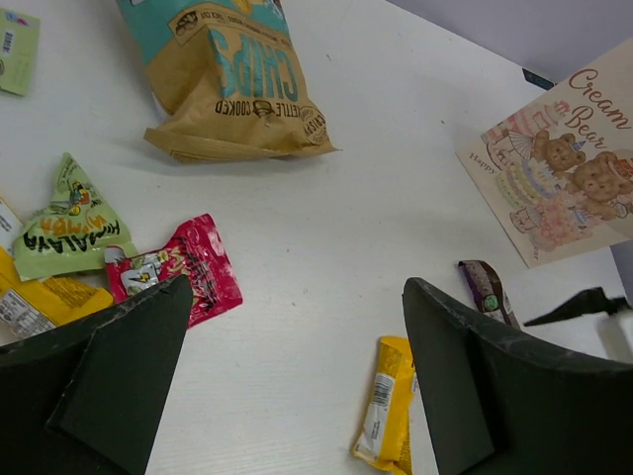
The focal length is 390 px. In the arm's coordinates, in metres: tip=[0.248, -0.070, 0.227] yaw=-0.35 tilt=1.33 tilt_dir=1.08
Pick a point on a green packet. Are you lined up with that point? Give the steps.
Green packet: at (64, 237)
Going straight down, the gripper lands at: (178, 351)
Gap right in the image ≈ -0.098 m
Gap up in the image ≈ 0.072 m
Image right, in the arm's axes = (cos(yaw), sin(yaw)) = (cos(-0.35), sin(-0.35)) = (0.939, -0.343)
Image up, in the arm's axes = (-sin(yaw), cos(yaw)) = (0.343, 0.939)
Move = gap right × image right + gap up × image up = -0.098 × (0.939, -0.343) + 0.072 × (0.343, 0.939) = (-0.067, 0.101) m
Goal = tip + move = (0.248, -0.070) + (-0.067, 0.101) = (0.181, 0.031) m
Distance to move = √((-0.067)² + 0.101²) = 0.121 m
Lined up (within 0.02 m)? 0.121 ≥ 0.02, so no
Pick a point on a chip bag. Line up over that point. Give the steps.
Chip bag: at (223, 68)
Going straight down, the gripper lands at: (178, 351)
Gap right in the image ≈ -0.012 m (measured parallel to the ground, though from here the point appears right of the landing spot)
Gap up in the image ≈ 0.218 m
Image right, in the arm's axes = (cos(yaw), sin(yaw)) = (cos(-0.35), sin(-0.35)) = (0.939, -0.343)
Image up, in the arm's axes = (-sin(yaw), cos(yaw)) = (0.343, 0.939)
Move = gap right × image right + gap up × image up = -0.012 × (0.939, -0.343) + 0.218 × (0.343, 0.939) = (0.064, 0.209) m
Goal = tip + move = (0.248, -0.070) + (0.064, 0.209) = (0.312, 0.139) m
Distance to move = √(0.064² + 0.209²) = 0.219 m
Lined up before moving (within 0.02 m)? 0.219 ≥ 0.02, so no
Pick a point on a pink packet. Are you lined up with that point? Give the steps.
Pink packet: at (194, 252)
Going straight down, the gripper lands at: (178, 351)
Gap right in the image ≈ -0.001 m
Gap up in the image ≈ 0.082 m
Image right, in the arm's axes = (cos(yaw), sin(yaw)) = (cos(-0.35), sin(-0.35)) = (0.939, -0.343)
Image up, in the arm's axes = (-sin(yaw), cos(yaw)) = (0.343, 0.939)
Move = gap right × image right + gap up × image up = -0.001 × (0.939, -0.343) + 0.082 × (0.343, 0.939) = (0.027, 0.077) m
Goal = tip + move = (0.248, -0.070) + (0.027, 0.077) = (0.275, 0.007) m
Distance to move = √(0.027² + 0.077²) = 0.082 m
Lined up (within 0.02 m)? 0.082 ≥ 0.02, so no
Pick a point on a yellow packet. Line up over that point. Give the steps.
Yellow packet: at (383, 445)
Going straight down, the gripper lands at: (178, 351)
Gap right in the image ≈ 0.186 m
Gap up in the image ≈ -0.076 m
Image right, in the arm's axes = (cos(yaw), sin(yaw)) = (cos(-0.35), sin(-0.35)) = (0.939, -0.343)
Image up, in the arm's axes = (-sin(yaw), cos(yaw)) = (0.343, 0.939)
Move = gap right × image right + gap up × image up = 0.186 × (0.939, -0.343) + (-0.076) × (0.343, 0.939) = (0.149, -0.135) m
Goal = tip + move = (0.248, -0.070) + (0.149, -0.135) = (0.397, -0.205) m
Distance to move = √(0.149² + (-0.135)²) = 0.201 m
Lined up before moving (within 0.02 m)? 0.201 ≥ 0.02, so no
